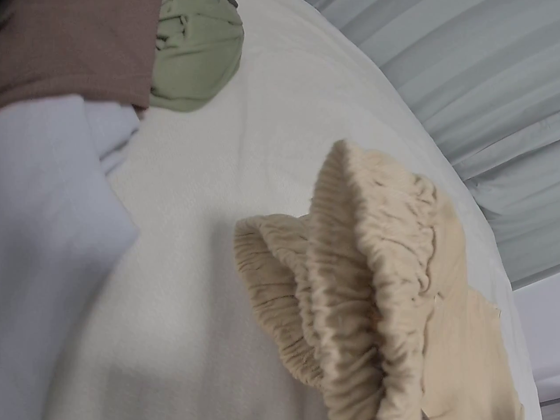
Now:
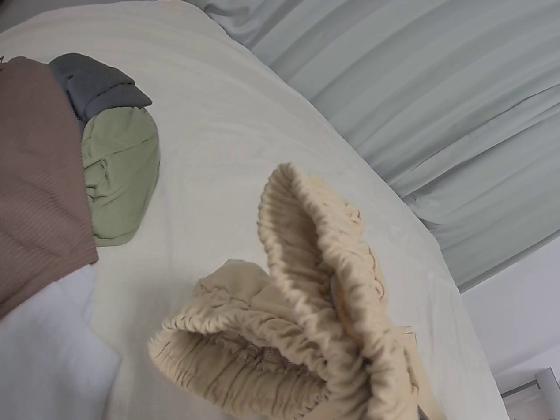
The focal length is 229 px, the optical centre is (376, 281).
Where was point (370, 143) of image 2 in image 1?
[436, 119]
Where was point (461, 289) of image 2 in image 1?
[513, 286]
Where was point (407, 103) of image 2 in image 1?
[479, 81]
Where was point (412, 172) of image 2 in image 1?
[478, 155]
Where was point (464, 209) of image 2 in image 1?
[526, 202]
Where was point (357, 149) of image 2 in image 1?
[423, 123]
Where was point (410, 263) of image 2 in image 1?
[476, 243]
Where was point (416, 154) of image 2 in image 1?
[484, 136]
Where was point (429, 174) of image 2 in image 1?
[495, 159]
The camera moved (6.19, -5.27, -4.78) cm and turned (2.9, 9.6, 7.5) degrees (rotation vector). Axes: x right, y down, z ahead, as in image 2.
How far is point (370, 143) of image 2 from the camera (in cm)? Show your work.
Match in image 1: (436, 119)
Lens distortion: too large to triangulate
Depth by eye ≈ 105.5 cm
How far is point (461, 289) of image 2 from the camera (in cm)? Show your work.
Match in image 1: (513, 286)
Lens distortion: too large to triangulate
Depth by eye ≈ 220.0 cm
